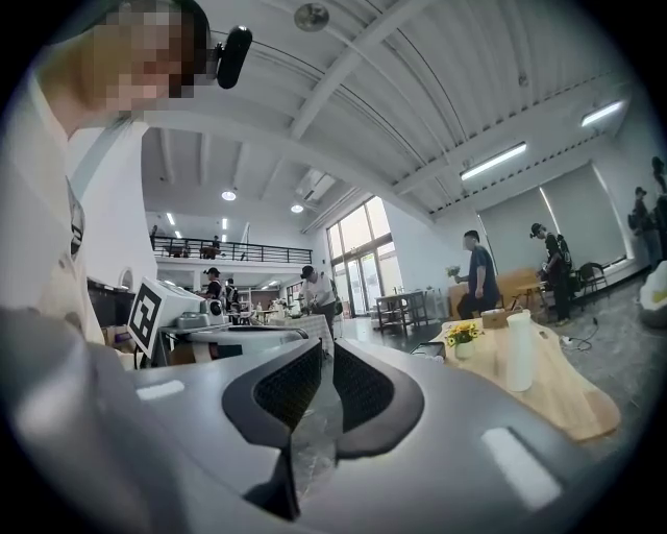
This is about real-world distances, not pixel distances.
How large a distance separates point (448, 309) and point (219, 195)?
9.790 m

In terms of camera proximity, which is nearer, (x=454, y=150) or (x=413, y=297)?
(x=454, y=150)

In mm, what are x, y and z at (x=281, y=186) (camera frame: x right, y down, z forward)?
(-2117, -3313, 6307)

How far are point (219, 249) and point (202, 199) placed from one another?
2573mm

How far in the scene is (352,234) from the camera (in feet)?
22.284

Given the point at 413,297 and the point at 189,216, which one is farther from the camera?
the point at 189,216

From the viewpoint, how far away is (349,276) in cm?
676.7

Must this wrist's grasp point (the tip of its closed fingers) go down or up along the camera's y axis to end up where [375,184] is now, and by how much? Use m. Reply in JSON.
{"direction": "up", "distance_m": 1.212}

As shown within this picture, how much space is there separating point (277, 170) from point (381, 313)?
19.615ft

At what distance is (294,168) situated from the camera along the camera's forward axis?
5395mm

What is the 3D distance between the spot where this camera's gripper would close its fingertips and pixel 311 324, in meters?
2.150

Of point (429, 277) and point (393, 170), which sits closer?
point (393, 170)

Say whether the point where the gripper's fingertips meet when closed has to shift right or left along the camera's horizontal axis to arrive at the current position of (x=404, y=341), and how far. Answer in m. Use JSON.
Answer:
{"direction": "right", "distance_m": 1.276}

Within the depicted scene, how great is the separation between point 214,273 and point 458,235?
577.9cm

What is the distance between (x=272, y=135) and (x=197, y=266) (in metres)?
6.162

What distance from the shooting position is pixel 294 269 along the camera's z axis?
7414 mm

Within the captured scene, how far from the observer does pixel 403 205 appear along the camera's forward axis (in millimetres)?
2774

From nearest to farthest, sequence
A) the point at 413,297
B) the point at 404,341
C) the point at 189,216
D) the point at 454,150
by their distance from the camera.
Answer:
the point at 454,150 < the point at 404,341 < the point at 413,297 < the point at 189,216

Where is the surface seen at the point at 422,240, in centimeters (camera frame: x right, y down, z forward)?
(254.2, -61.1, 398.9)

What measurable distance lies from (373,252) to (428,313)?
3.119m

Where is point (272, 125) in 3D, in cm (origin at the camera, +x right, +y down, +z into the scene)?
(-59.3, -139.5, 125.7)

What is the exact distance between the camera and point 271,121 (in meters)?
1.246

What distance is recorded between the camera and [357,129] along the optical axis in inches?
59.26

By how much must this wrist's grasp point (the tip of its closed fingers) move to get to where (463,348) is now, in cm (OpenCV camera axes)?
(66.0, 37.3, 47.8)

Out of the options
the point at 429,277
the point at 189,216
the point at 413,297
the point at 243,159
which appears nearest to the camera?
the point at 413,297

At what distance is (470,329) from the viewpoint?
588 millimetres

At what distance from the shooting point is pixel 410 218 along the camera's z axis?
14.109 feet
